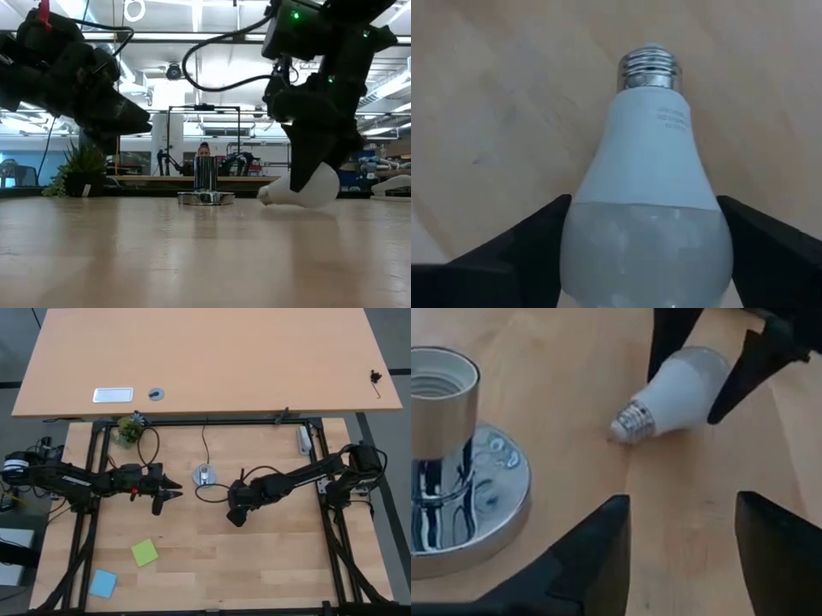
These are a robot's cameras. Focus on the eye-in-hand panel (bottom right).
How long does the white frosted lightbulb at pixel (669, 390) measure from end to end?
About 3.3 inches.
Teleop here, how wide is the white frosted lightbulb at pixel (669, 390) so I can set the jaws?
About 1.8 inches.
Find the distance between the white frosted lightbulb at pixel (669, 390) and the camera.
About 11.6 inches.
What's the camera's distance to the silver socket at pixel (425, 447)?
About 7.3 inches.
